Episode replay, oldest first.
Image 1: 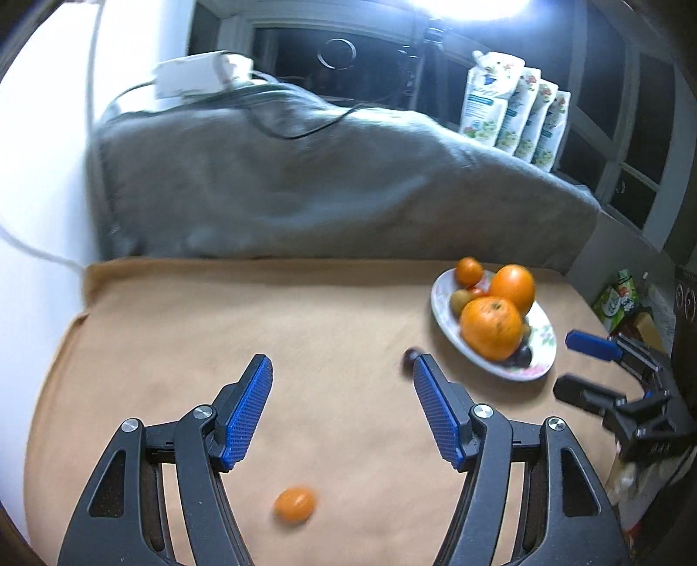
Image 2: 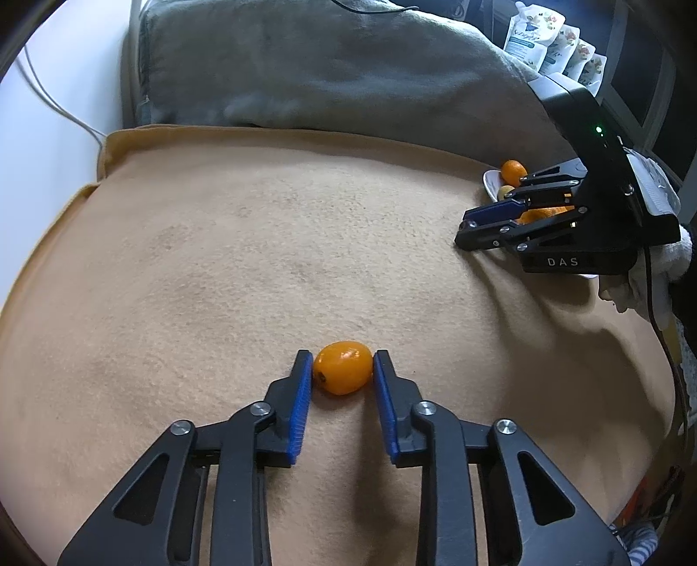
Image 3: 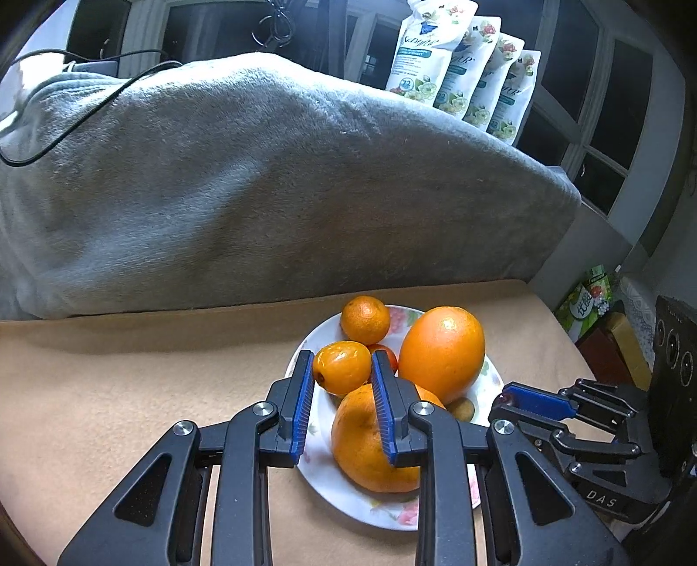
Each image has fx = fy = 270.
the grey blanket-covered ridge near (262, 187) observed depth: 0.141 metres.
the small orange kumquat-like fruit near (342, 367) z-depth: 0.109 metres.
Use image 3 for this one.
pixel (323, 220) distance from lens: 0.173 metres.
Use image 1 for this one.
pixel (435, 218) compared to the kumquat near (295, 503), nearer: The kumquat near (295, 503).
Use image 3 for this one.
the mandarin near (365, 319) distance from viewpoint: 0.183 metres.
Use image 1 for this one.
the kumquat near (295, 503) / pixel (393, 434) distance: 0.097 metres.
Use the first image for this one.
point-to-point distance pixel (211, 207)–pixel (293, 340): 0.169 metres.
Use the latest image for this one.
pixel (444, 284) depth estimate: 0.291 metres.
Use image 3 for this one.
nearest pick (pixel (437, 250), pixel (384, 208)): Pixel (384, 208).
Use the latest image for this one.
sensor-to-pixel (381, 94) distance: 0.144 metres.
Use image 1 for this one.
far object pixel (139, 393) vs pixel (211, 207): Pixel (211, 207).
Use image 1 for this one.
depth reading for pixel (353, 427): 0.192 metres.
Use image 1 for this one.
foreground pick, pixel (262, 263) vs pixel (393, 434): Pixel (393, 434).
